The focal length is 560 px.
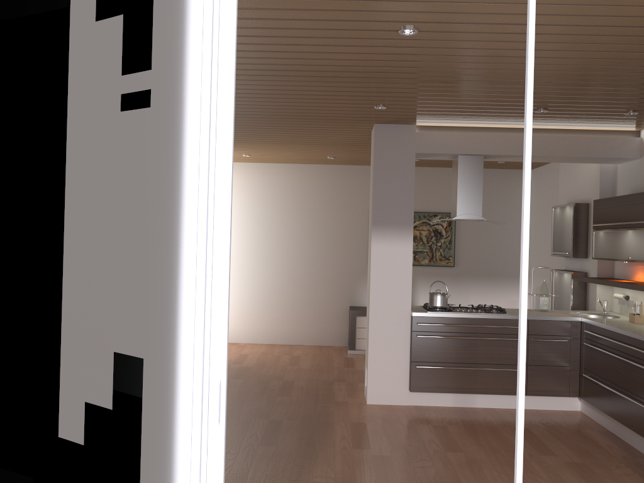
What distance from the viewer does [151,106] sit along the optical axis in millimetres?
1936

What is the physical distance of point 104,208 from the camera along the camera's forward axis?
1939 millimetres

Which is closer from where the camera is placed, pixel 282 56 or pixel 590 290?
pixel 282 56

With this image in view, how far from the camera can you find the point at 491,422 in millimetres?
4923

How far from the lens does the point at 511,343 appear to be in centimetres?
527

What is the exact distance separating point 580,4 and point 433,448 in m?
3.16

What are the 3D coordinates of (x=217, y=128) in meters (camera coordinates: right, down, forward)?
(-0.37, -0.40, 1.96)

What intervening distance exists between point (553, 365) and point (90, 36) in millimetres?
4844

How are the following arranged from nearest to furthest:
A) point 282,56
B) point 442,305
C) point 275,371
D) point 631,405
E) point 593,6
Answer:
point 593,6
point 282,56
point 631,405
point 442,305
point 275,371

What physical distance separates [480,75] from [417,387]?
2.93 meters

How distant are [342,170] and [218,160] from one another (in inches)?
253

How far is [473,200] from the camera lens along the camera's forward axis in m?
5.43

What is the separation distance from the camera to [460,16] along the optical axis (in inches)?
110

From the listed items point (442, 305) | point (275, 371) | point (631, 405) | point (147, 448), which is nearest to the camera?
point (147, 448)

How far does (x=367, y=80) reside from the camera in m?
3.94

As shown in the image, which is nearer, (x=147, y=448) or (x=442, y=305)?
(x=147, y=448)

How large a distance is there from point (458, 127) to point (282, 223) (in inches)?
142

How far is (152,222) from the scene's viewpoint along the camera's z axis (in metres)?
1.93

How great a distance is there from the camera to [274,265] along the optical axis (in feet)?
27.3

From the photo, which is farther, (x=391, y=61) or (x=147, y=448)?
(x=391, y=61)

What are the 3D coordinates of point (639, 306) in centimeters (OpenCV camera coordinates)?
(301, 62, 528)

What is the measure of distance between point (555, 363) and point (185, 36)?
4.65 metres

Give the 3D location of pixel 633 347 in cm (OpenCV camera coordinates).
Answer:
(239, 81, 429)
